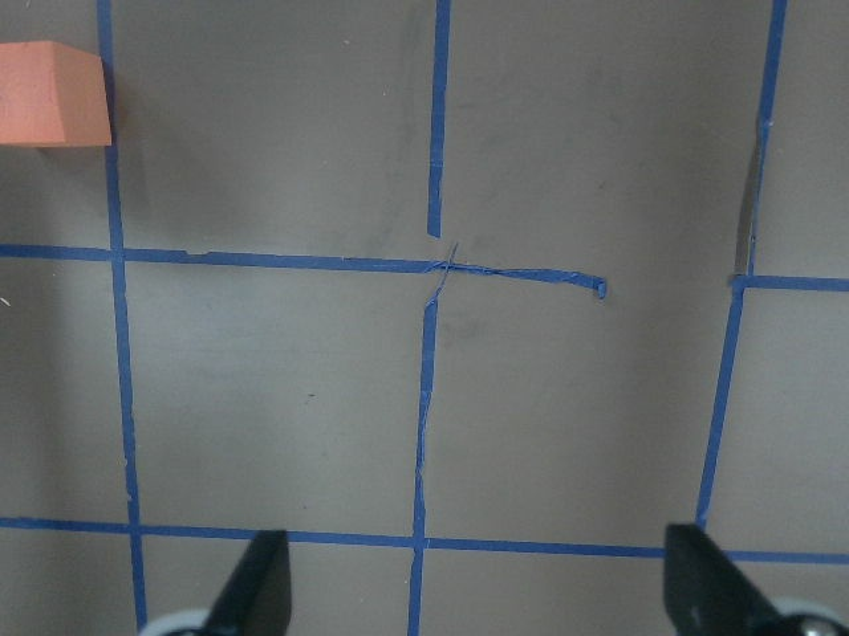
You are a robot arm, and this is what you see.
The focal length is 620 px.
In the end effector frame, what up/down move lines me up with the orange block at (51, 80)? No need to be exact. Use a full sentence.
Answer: In the wrist camera image, the vertical offset of the orange block at (51, 80) from the gripper's pointing line is 187 mm up.
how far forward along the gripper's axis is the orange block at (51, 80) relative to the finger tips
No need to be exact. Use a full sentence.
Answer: The orange block at (51, 80) lies ahead of the gripper tips, along the gripper axis, by 252 mm.
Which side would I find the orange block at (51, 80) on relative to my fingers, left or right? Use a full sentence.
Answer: To line up with the orange block at (51, 80), the gripper must shift left.
